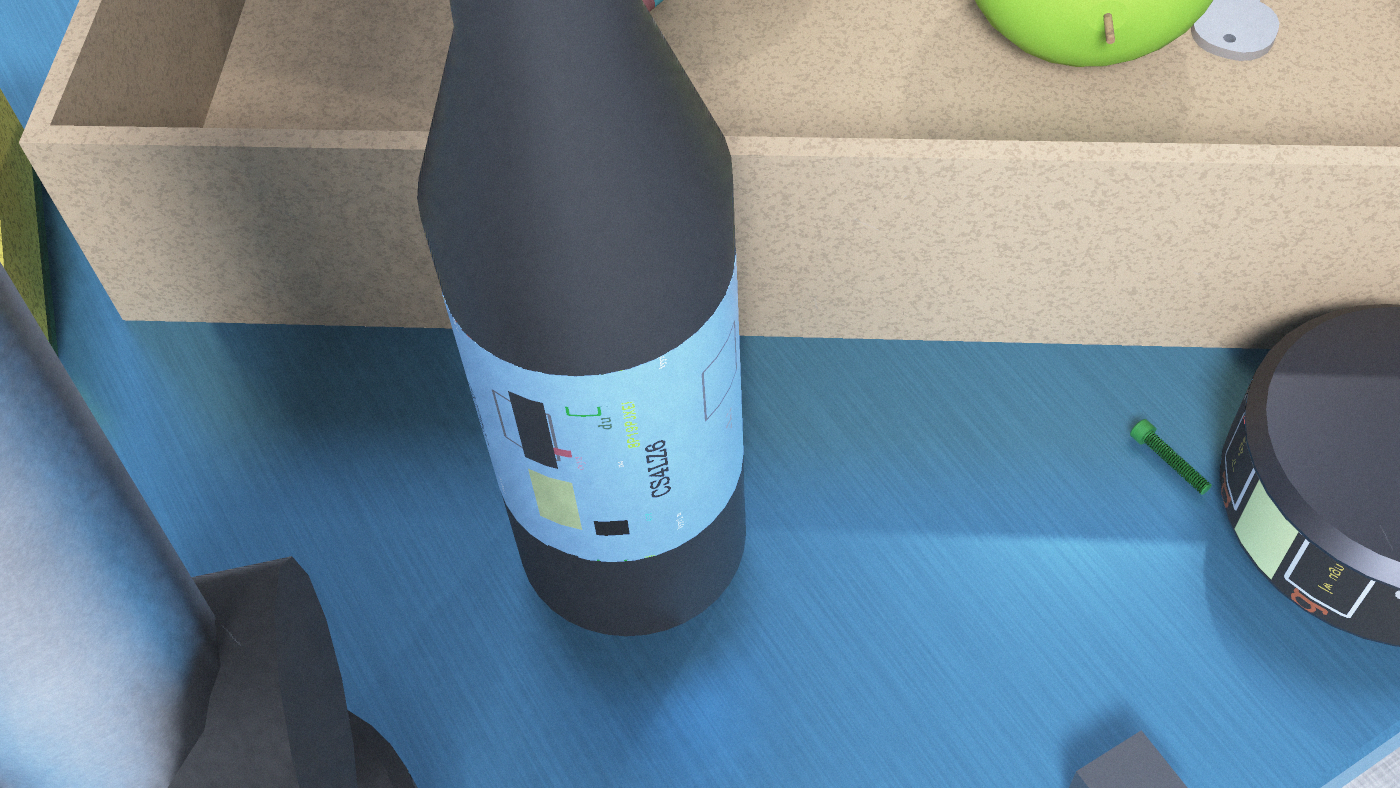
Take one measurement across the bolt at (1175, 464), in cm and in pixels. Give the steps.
Physical size: about 2.5 cm
Opposite edges: (1136, 424), (1204, 493)
Apparent size = sqrt((1204 - 1136)^2 + (493 - 424)^2) = 97 px
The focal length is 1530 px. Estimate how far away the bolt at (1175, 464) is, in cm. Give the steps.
Distance from the camera = focal length * physical size / apparent size = 1530 * 2.5 / 97 = 39.4 cm
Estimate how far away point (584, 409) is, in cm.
30.1
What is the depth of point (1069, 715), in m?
0.370
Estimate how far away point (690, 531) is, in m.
0.353
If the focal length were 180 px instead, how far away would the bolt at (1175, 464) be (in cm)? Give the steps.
Distance from the camera = focal length * physical size / apparent size = 180 * 2.5 / 97 = 4.6 cm
